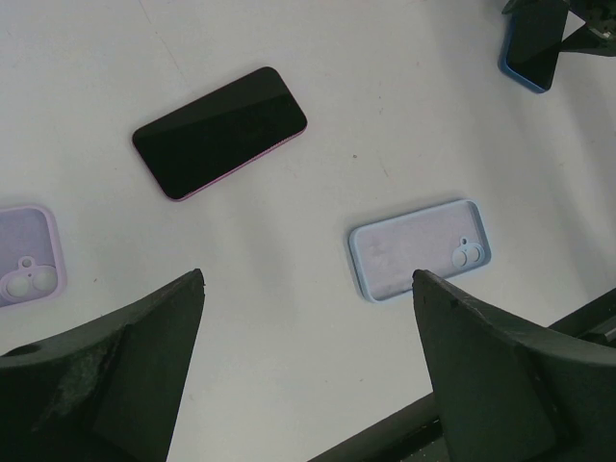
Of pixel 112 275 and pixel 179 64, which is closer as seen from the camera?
pixel 112 275

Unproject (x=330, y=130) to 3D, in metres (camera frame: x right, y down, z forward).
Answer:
(0.019, -0.102, 0.370)

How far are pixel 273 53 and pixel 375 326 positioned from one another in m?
0.282

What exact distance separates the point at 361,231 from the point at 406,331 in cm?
10.9

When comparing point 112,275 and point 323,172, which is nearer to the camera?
point 112,275

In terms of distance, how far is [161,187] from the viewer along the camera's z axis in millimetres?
320

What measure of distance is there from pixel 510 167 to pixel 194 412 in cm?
40.9

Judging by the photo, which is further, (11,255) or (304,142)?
(304,142)

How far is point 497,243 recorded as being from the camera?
16.12 inches

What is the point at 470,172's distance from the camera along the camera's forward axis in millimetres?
409

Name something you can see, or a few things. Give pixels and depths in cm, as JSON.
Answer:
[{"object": "table", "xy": [308, 366], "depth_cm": 34.2}, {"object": "lilac phone case", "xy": [27, 255], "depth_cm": 29.0}]

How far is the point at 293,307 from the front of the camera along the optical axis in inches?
13.50

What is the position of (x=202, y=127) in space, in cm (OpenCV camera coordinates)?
(-9.7, -9.5, 33.4)

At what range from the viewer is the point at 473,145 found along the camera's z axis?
413mm

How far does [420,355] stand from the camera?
0.372m

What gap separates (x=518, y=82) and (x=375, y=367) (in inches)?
14.38

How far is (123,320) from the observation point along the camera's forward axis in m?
0.093

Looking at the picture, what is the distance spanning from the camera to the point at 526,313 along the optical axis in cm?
41.1
